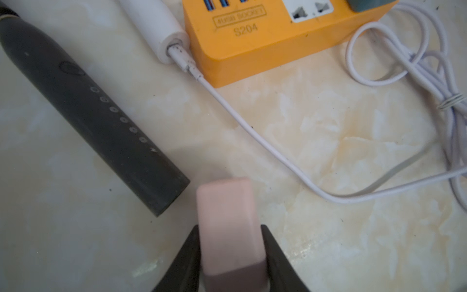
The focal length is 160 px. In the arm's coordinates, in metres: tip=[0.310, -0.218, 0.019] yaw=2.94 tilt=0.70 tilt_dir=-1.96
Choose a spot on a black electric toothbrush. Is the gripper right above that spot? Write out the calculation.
Black electric toothbrush: at (88, 106)
Going straight down, the gripper lands at: (231, 235)
Error right in the image ≈ -0.077 m
Error up in the image ≈ 0.064 m
Image right, in the arm's axes = (cos(yaw), sin(yaw)) = (cos(2.94), sin(2.94)) = (-0.980, 0.200)
Image up, in the arm's axes = (-sin(yaw), cos(yaw)) = (-0.200, -0.980)
Move = error right × image right + error up × image up = -0.077 × (-0.980, 0.200) + 0.064 × (-0.200, -0.980) = (0.063, -0.078) m
Target = tip + move = (0.310, -0.218) + (0.063, -0.078) = (0.373, -0.296) m
Distance to move = √(0.063² + (-0.078)²) = 0.100 m
Lined up (within 0.02 m)? 0.100 ≥ 0.02, so no
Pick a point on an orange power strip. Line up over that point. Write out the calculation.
Orange power strip: at (252, 43)
Going straight down, the gripper lands at: (231, 235)
Error right in the image ≈ 0.009 m
Error up in the image ≈ 0.102 m
Image right, in the arm's axes = (cos(yaw), sin(yaw)) = (cos(2.94), sin(2.94)) = (-0.980, 0.200)
Image up, in the arm's axes = (-sin(yaw), cos(yaw)) = (-0.200, -0.980)
Move = error right × image right + error up × image up = 0.009 × (-0.980, 0.200) + 0.102 × (-0.200, -0.980) = (-0.029, -0.098) m
Target = tip + move = (0.310, -0.218) + (-0.029, -0.098) = (0.281, -0.316) m
Distance to move = √((-0.029)² + (-0.098)²) = 0.102 m
Already lined up (within 0.02 m)? 0.102 ≥ 0.02, so no
